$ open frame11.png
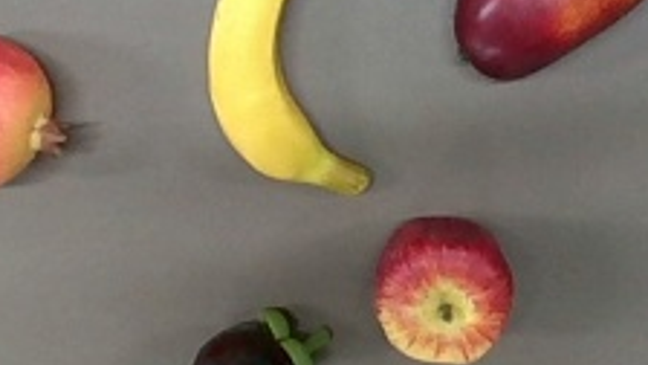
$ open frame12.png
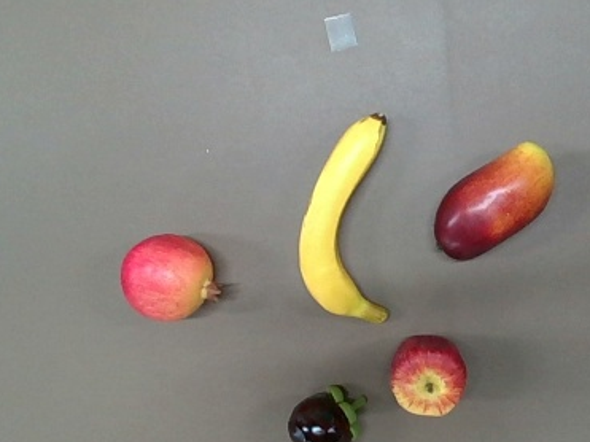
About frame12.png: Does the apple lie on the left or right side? right
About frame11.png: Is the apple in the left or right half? right
